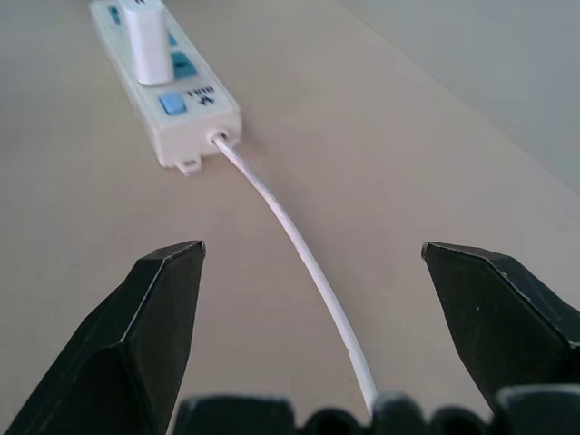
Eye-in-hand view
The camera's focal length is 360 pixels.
1. does the spot at <348, 217> exceed 0.5 m in distance from the camera
No.
2. How far is the spot at <167, 51> from me, looking through this camera?
0.223 m.
3. How far does the spot at <312, 272> lie from the point of view of this shot?
0.192 m.
4. Which one is more distant from the lens: the spot at <192, 290> or the spot at <350, 211>?
The spot at <350, 211>.
5. Does the spot at <171, 187> appear deeper in the image than the spot at <497, 292>?
Yes.
6. Distance between the spot at <348, 217> and the spot at <171, 187> please
0.118 m.
7. Find the real distance, not the image one, between the spot at <192, 290> and the spot at <350, 211>.
0.166 m.
